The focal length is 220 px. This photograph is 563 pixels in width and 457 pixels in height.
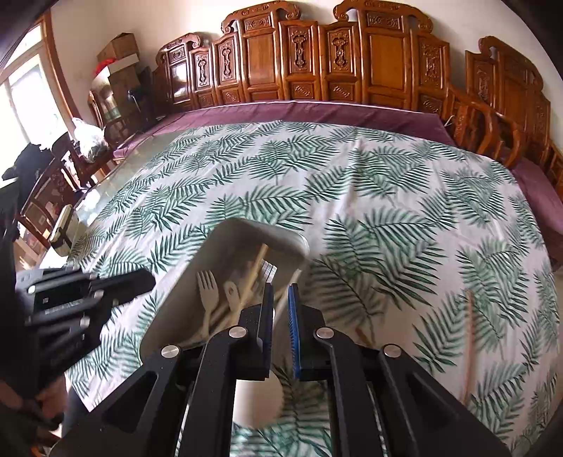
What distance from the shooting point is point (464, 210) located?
0.919ft

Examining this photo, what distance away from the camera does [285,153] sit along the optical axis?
0.442m

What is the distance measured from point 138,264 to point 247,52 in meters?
1.316

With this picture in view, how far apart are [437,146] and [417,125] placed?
17.06 inches

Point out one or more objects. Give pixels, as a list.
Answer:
- loose chopstick (470, 339)
- white spoon (259, 403)
- stand (62, 232)

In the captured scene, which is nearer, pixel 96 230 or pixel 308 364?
pixel 308 364

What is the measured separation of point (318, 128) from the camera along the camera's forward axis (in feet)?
1.667

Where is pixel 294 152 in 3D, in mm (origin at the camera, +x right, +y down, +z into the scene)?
(30, -184, 444)

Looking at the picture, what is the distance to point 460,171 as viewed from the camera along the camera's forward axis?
1.128 feet

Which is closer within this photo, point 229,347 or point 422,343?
point 229,347

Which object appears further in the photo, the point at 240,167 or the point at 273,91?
the point at 273,91

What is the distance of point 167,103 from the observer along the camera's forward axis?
4.455 ft

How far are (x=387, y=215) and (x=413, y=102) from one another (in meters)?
0.964

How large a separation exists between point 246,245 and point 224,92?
1.339 meters

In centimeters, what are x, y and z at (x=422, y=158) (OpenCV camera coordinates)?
(31.5, -17.5, 38.2)

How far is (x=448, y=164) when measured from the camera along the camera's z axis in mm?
361

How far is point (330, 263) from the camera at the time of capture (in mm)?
266

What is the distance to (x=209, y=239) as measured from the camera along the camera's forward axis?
25.3 cm
